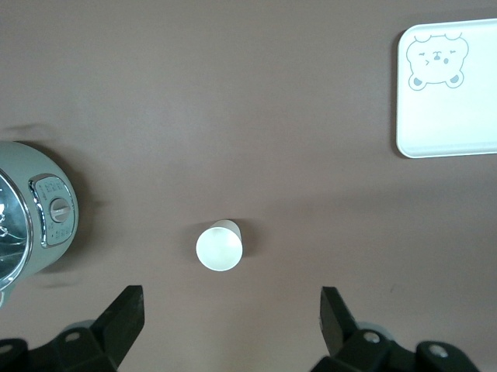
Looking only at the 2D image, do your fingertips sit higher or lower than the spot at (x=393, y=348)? higher
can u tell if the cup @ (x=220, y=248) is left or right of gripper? left
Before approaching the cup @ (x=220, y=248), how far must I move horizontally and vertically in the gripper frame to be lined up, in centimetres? 4.3 centimetres left, 6.8 centimetres down
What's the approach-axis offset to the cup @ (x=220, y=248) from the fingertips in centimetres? about 34.1 centimetres
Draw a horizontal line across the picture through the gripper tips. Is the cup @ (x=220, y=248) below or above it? above
